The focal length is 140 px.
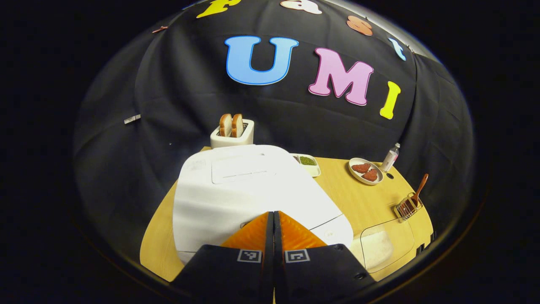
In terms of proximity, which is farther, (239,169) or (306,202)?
(239,169)

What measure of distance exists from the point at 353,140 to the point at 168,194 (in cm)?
89.7

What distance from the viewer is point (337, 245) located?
66 mm

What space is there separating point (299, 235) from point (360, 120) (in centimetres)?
72.3

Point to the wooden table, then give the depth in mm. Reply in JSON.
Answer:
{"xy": [363, 202], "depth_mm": 402}

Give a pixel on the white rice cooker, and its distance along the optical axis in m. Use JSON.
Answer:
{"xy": [249, 190], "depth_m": 0.199}

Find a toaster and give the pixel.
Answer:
(232, 142)

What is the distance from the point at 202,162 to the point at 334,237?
0.27 m

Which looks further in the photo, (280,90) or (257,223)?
(280,90)

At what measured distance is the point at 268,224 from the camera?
12.0cm

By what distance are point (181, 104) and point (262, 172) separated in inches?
22.75

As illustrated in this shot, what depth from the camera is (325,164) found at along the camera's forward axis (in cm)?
61.7

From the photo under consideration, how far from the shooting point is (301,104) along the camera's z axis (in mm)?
564

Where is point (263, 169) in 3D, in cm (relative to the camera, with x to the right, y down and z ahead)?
(-1.1, 2.9, 24.3)

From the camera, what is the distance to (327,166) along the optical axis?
1.961 ft

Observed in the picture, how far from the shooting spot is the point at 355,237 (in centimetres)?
26.8

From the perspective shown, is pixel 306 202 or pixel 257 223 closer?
pixel 257 223

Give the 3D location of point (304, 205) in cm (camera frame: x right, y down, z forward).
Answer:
(4.9, 8.0, 17.6)

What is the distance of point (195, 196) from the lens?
0.572ft

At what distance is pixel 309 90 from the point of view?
522 millimetres
